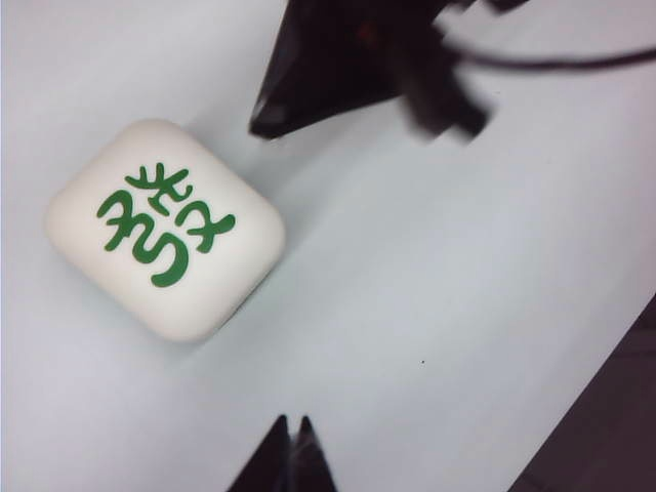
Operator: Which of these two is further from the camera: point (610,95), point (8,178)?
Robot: point (610,95)
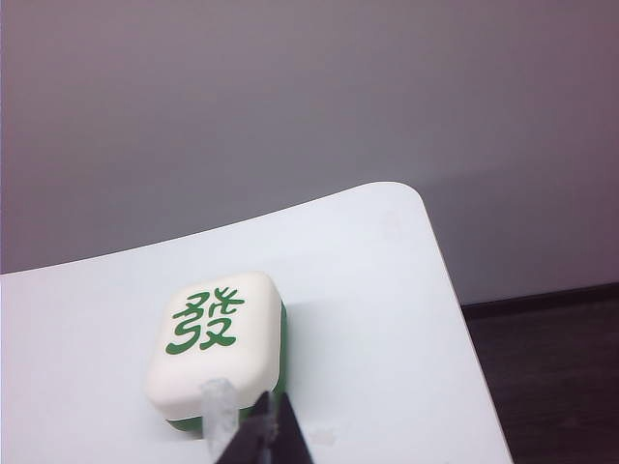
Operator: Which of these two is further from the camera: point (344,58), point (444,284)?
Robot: point (344,58)
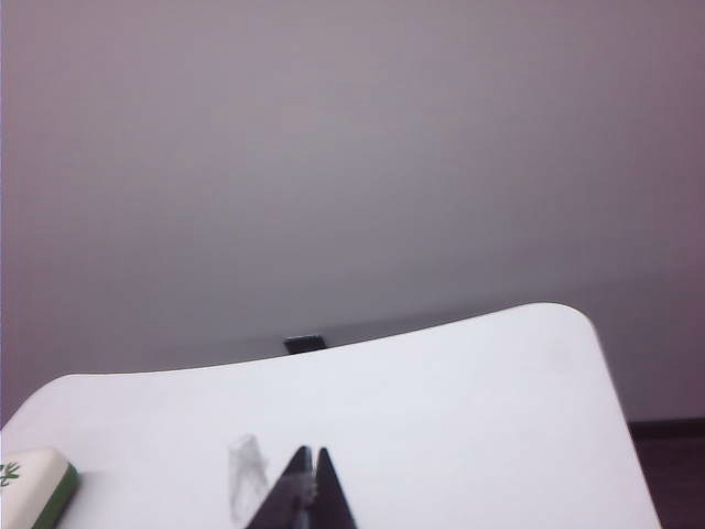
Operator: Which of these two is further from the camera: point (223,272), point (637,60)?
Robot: point (223,272)
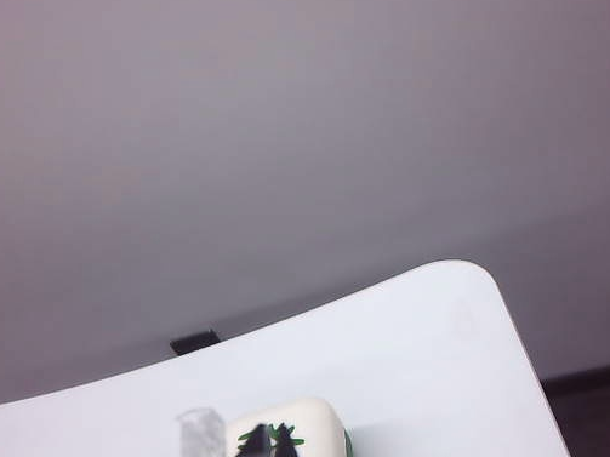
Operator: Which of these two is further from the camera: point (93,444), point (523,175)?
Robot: point (523,175)
